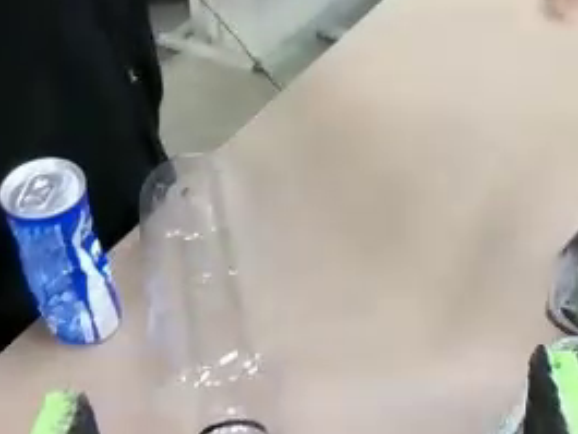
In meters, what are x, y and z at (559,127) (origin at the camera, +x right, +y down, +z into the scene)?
(0.250, -0.081, 0.699)

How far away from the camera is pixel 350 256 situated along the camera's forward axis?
0.59 m

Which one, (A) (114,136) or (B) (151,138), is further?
(B) (151,138)

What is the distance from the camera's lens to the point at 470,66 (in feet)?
2.54

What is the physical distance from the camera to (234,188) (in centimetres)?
64.4

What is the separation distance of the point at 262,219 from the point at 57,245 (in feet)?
0.65

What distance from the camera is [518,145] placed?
68.3 cm

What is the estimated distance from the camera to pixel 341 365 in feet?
1.69

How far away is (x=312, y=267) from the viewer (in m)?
0.58

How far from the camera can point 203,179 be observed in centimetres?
64.6

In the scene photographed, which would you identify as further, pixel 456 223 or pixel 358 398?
pixel 456 223

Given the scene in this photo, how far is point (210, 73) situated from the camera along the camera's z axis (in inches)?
89.12

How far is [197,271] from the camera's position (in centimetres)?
57.4

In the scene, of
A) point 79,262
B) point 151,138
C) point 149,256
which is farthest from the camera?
point 151,138

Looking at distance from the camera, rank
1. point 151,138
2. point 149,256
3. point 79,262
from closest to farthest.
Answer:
point 79,262, point 149,256, point 151,138

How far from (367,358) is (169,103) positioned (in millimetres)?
1726

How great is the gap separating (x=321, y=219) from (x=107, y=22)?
0.22 metres

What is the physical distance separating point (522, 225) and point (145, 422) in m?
0.33

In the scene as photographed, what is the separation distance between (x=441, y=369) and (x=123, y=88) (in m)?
0.31

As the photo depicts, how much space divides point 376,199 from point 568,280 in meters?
0.17

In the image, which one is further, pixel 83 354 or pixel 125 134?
pixel 125 134

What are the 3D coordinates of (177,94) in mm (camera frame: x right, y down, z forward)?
(-312, -342, 2189)

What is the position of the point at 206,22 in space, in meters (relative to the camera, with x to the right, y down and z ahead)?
(-0.241, -0.564, 2.251)
